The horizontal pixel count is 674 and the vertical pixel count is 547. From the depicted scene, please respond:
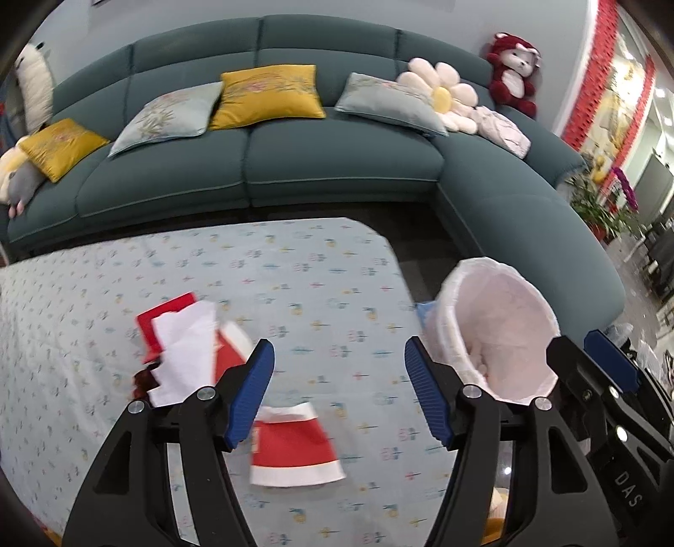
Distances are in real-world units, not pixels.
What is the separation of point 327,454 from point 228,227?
0.368 metres

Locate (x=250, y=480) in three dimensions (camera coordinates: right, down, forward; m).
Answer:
(-0.089, 0.210, 0.190)

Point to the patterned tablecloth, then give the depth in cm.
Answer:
[295,286], 34.9 cm

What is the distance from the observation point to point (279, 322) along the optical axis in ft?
1.027

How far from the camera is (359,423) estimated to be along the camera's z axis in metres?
0.246

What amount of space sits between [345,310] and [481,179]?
71.5cm

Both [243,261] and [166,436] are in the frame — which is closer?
[166,436]

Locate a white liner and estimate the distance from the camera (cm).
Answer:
(501, 328), 43.7 cm

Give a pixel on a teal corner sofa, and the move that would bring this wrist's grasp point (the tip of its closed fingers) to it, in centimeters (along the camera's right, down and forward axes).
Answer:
[337, 168], offset (0.0, -35.9, 63.0)

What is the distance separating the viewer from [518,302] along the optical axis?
0.393m

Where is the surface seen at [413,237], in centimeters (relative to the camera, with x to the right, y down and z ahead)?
(33.3, -15.5, 109.6)

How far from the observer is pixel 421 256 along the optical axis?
1.037 metres

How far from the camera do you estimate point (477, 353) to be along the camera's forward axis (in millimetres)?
490

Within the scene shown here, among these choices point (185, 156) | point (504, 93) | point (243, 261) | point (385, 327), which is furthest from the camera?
point (504, 93)

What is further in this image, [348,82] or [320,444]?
[348,82]

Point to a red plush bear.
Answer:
(514, 76)

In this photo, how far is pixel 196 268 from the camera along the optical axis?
348 millimetres

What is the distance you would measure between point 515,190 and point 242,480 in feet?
3.328

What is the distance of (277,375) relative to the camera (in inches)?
10.66

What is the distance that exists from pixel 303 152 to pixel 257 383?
75.9cm

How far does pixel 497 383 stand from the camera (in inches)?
16.44
